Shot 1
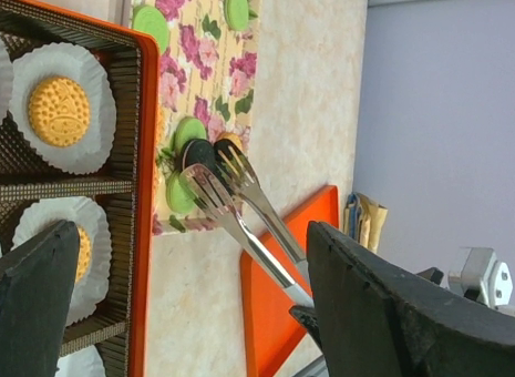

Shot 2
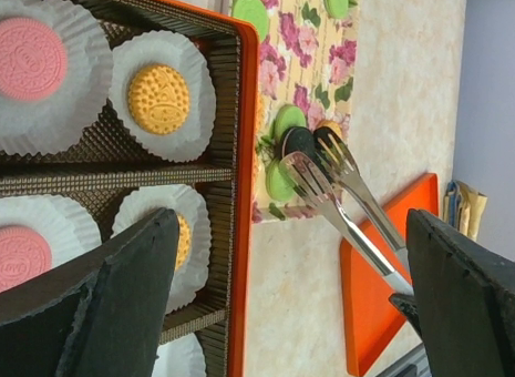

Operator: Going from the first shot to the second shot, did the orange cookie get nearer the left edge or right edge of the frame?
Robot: right edge
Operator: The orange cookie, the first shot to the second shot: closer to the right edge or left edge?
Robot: right edge
